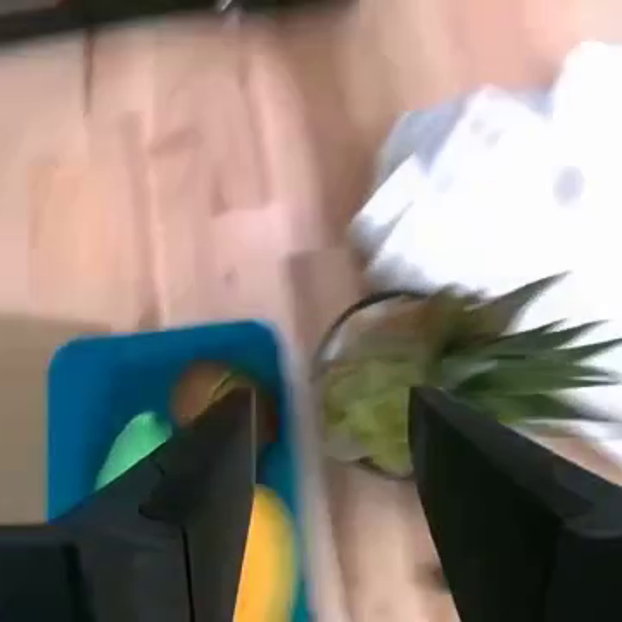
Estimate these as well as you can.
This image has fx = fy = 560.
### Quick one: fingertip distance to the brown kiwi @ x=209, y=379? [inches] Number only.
8.2

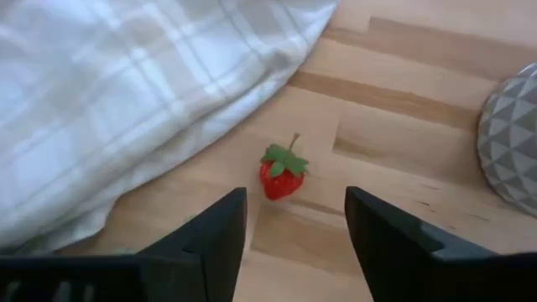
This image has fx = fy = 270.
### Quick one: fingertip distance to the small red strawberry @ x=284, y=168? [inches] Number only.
3.1

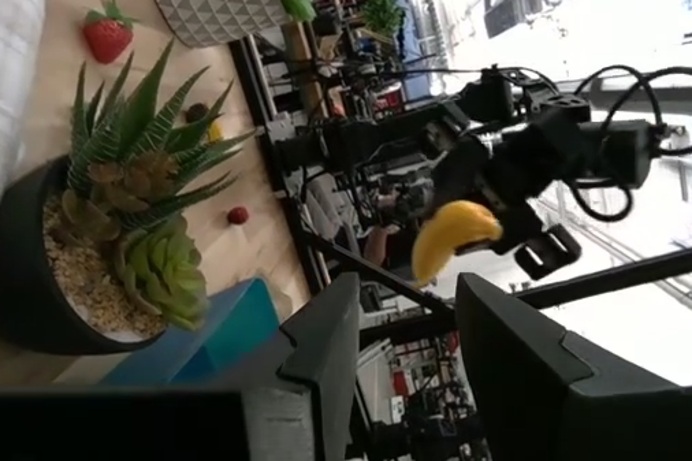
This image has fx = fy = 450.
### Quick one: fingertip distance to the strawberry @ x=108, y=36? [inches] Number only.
13.7

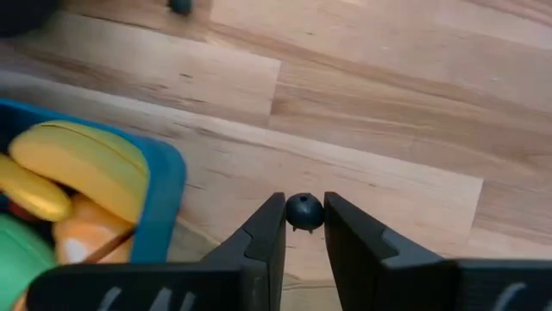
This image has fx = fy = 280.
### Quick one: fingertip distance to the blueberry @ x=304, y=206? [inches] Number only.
0.4

